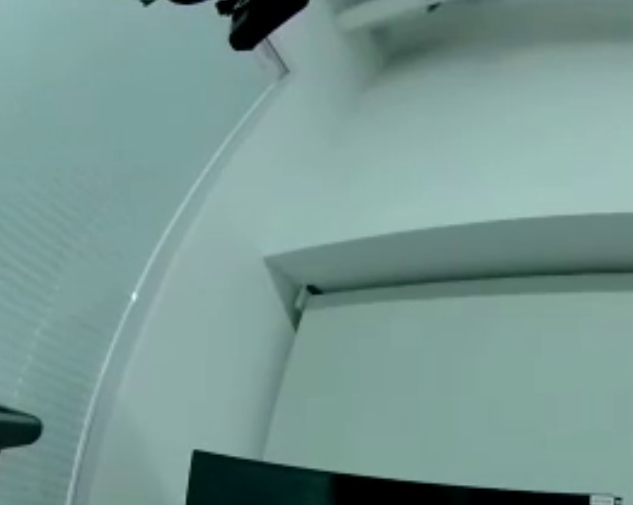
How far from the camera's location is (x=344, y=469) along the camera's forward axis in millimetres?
721

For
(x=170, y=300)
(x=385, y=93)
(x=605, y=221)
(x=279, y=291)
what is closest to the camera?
(x=605, y=221)

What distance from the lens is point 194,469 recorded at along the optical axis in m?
0.552

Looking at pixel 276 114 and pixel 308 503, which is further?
pixel 276 114

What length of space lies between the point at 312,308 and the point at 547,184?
705 millimetres

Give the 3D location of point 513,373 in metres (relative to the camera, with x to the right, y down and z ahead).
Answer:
(0.375, 0.225, 0.622)

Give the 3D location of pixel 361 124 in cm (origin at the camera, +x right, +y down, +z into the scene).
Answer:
(13.5, -45.6, 139.0)

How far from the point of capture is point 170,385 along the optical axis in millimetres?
845

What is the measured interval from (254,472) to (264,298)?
0.658 meters

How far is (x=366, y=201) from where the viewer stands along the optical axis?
1.022 m

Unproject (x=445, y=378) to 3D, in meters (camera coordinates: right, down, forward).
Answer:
(0.257, 0.256, 0.708)

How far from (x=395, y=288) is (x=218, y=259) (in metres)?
0.451

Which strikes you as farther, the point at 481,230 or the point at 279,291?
the point at 279,291

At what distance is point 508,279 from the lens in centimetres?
77.6

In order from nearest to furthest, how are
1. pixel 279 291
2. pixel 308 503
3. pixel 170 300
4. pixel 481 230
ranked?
pixel 308 503, pixel 481 230, pixel 170 300, pixel 279 291

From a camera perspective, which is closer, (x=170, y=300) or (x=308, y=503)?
(x=308, y=503)

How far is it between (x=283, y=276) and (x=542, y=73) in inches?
40.34

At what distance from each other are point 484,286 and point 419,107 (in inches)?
28.67

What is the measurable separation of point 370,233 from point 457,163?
0.287 meters

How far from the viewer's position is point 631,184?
1.937 ft

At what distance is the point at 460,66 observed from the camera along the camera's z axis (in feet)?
4.468

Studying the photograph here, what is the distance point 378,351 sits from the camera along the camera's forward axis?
86.1 cm

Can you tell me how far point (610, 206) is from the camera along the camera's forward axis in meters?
0.584
